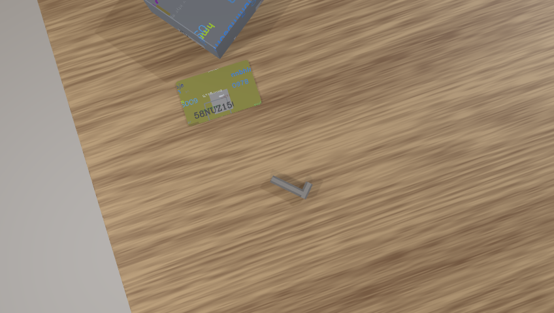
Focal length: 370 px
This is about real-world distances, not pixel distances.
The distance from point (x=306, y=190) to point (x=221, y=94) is 143 mm.
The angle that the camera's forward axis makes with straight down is 5 degrees.
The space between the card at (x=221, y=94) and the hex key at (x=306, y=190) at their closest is 81 mm.
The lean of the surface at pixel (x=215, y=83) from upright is 90 degrees.
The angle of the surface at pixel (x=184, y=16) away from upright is 90 degrees.
